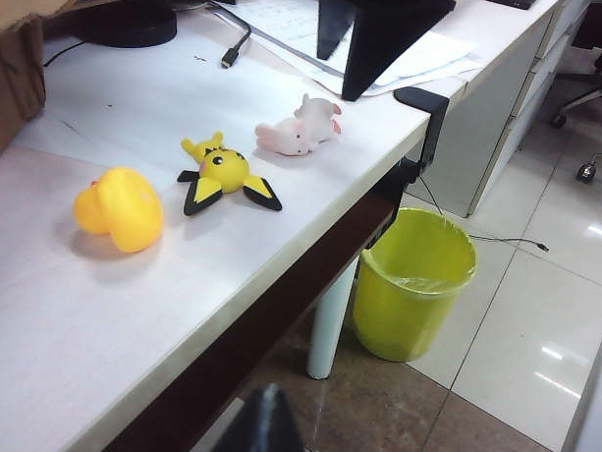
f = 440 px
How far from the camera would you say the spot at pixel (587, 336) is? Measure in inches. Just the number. 46.5
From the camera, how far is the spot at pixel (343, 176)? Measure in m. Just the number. 0.335
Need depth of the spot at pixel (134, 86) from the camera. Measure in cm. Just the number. 42.0
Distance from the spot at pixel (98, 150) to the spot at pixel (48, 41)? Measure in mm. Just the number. 231
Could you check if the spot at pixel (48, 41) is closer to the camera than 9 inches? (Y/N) N
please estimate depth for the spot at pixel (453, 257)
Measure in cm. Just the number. 100.2
